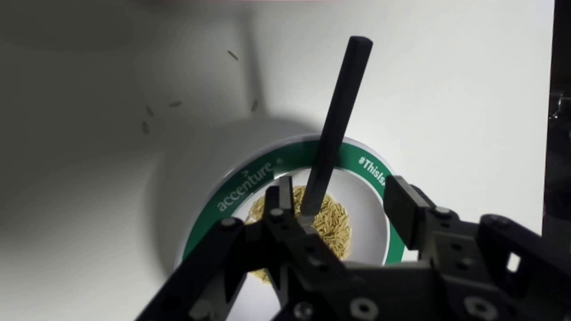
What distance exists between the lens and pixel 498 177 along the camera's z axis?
330 mm

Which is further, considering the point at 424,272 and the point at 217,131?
the point at 217,131

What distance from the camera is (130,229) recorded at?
0.201 meters

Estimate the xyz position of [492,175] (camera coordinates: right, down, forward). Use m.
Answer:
(0.226, 0.016, 0.326)

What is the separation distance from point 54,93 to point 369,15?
0.690 feet

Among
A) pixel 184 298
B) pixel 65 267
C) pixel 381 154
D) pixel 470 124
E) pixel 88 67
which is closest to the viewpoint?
pixel 184 298

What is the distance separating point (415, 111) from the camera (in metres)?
0.265

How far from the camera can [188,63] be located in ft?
0.618

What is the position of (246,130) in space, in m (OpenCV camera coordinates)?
(-0.024, -0.020, 0.213)

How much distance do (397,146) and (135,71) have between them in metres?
0.211

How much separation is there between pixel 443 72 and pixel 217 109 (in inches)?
7.84

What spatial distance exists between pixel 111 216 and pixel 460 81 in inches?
11.87

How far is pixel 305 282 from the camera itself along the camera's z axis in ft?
0.265

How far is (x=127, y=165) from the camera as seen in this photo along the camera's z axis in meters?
0.190

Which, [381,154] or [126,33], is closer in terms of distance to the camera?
[126,33]

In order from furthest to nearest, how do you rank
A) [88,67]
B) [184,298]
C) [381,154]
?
[381,154]
[88,67]
[184,298]

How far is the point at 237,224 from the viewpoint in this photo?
0.380 ft

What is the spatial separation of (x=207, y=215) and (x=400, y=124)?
0.184 metres

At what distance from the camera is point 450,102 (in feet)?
0.913

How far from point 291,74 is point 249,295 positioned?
16.5cm

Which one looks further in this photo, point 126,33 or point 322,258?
point 126,33

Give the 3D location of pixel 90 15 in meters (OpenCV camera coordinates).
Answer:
(-0.103, -0.078, 0.165)

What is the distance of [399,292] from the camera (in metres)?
0.084
